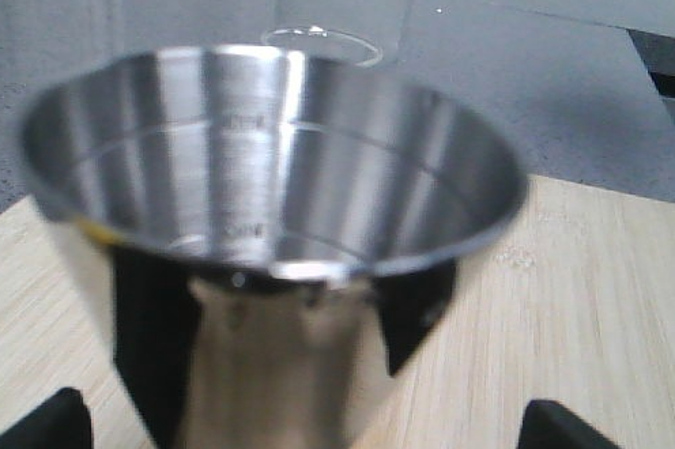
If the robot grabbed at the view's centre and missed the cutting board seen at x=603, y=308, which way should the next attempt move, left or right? right
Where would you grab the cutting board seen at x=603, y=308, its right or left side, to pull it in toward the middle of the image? left
